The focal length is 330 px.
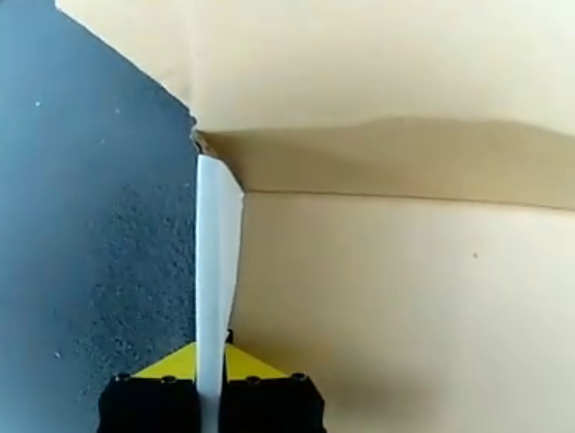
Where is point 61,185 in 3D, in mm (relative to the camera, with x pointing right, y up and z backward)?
(-103, 15, -126)

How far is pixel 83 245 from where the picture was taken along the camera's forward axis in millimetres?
118

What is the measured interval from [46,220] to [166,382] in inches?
4.29

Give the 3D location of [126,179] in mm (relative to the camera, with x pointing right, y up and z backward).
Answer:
(-62, 15, -116)

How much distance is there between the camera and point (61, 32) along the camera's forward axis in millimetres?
149

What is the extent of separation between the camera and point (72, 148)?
0.128 metres

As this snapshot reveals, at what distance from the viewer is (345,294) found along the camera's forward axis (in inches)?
4.02

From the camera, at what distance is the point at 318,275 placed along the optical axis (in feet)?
0.339

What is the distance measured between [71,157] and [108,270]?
60 mm

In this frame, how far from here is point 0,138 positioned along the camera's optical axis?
0.496 feet

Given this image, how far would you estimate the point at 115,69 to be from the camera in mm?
127

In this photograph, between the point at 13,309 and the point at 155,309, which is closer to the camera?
the point at 155,309

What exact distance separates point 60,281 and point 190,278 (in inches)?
2.78

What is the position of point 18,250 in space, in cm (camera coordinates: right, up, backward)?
(-14.0, -1.8, -13.1)

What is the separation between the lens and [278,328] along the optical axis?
0.334 ft

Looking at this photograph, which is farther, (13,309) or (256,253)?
(13,309)

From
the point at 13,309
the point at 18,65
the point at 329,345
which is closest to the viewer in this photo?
the point at 329,345

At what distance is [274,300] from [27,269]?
12.8 cm

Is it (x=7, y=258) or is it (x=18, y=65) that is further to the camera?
(x=18, y=65)

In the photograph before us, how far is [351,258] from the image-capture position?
0.103 metres

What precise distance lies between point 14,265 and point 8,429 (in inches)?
4.67

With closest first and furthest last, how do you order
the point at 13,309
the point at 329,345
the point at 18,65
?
the point at 329,345 → the point at 13,309 → the point at 18,65

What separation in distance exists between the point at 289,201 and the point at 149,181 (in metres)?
0.052
